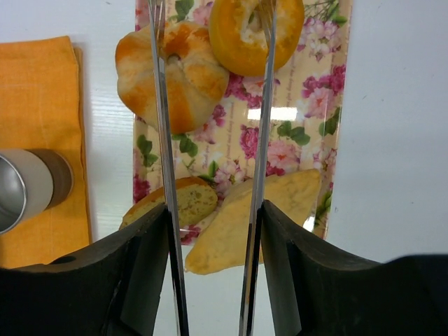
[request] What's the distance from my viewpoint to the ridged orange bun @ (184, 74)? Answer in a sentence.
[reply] The distance from the camera to the ridged orange bun @ (184, 74) is 24.7 cm.
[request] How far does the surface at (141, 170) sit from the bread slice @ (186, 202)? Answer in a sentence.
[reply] The vector from the bread slice @ (186, 202) to the surface at (141, 170) has a length of 6.8 cm.
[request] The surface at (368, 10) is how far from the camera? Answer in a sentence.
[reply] The surface at (368, 10) sits 27.9 cm from the camera.
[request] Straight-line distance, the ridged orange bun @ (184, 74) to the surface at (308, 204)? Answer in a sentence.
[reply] Taking depth into account, the ridged orange bun @ (184, 74) and the surface at (308, 204) are 16.3 cm apart.
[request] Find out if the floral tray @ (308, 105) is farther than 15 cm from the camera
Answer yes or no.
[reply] Yes
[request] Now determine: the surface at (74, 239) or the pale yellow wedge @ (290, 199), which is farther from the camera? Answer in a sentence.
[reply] Looking at the surface at (74, 239) and the pale yellow wedge @ (290, 199), the one further back is the surface at (74, 239).
